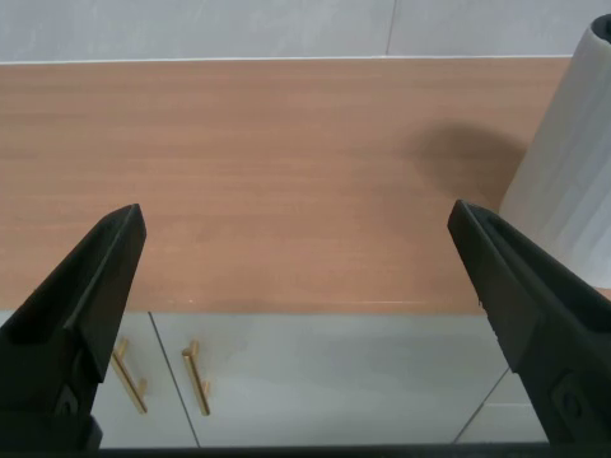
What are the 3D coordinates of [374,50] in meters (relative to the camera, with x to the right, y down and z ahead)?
(0.130, -0.340, 0.793)

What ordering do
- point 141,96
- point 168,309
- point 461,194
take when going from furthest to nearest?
point 141,96 → point 461,194 → point 168,309

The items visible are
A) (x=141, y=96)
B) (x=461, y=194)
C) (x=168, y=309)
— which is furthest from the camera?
(x=141, y=96)

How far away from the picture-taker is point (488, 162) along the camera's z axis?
22.02 inches

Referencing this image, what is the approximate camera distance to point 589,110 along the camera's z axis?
0.344 meters

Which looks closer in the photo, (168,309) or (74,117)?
(168,309)

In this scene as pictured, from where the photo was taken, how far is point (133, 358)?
438 millimetres

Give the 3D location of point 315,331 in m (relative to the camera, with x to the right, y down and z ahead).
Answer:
(0.008, 0.102, 0.410)

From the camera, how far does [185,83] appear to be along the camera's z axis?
69.1cm

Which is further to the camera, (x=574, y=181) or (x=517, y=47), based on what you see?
(x=517, y=47)

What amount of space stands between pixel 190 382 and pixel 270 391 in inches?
4.07

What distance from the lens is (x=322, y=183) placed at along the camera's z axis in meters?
0.502

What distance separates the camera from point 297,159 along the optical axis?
0.538m

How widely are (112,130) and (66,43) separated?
0.309 m

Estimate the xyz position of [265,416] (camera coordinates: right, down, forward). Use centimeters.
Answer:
(-6.0, 27.6, 59.4)

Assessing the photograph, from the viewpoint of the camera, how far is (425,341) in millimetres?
442

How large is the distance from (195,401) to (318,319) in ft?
0.866

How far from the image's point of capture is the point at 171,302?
0.360m

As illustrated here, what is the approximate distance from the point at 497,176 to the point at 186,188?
38.7 centimetres

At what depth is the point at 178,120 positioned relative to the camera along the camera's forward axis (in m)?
0.596

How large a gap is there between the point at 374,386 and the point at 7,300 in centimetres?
42.5

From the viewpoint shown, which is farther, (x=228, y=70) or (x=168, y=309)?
(x=228, y=70)
